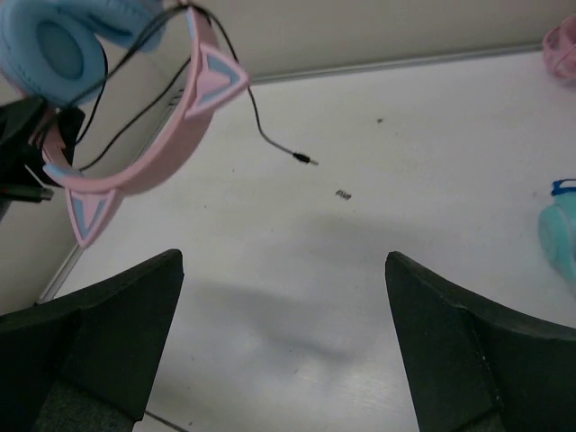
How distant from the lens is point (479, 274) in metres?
0.429

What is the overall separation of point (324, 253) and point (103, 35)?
14.71 inches

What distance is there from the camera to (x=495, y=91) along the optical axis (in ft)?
1.887

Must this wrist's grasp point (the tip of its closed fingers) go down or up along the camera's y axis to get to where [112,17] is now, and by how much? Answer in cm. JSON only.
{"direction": "up", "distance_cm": 17.3}

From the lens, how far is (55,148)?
0.295m

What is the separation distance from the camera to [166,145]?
9.14 inches

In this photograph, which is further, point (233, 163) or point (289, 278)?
point (233, 163)

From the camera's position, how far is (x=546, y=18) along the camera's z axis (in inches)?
22.79

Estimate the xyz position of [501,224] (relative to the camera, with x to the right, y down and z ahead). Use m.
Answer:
(0.265, 0.014, 0.452)

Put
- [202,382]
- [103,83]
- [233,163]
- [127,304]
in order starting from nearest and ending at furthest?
1. [127,304]
2. [103,83]
3. [202,382]
4. [233,163]

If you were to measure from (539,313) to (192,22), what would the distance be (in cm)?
44.0

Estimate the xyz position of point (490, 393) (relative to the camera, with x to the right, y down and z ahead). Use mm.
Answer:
(38, 35, 68)

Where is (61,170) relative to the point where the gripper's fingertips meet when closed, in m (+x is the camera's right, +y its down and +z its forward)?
(-0.176, -0.052, 0.122)

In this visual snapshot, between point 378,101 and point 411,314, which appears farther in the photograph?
point 378,101

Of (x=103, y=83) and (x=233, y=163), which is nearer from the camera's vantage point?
(x=103, y=83)

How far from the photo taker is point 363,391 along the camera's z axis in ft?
1.332

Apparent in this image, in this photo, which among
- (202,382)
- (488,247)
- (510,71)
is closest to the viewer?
(488,247)

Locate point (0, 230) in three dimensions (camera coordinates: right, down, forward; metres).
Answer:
(-0.588, 0.035, 0.695)

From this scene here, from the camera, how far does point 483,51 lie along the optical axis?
642mm

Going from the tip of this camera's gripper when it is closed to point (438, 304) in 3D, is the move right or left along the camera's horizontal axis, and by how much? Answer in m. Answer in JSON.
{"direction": "right", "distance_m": 0.043}

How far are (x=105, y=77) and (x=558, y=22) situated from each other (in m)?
0.688

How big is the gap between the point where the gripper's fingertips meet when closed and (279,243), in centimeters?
41.9

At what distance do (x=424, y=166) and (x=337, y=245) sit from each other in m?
0.183

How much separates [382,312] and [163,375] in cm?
33.0

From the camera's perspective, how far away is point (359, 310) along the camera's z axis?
0.460 m

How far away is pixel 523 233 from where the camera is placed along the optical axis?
435mm

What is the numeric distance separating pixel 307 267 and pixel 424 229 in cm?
17.5
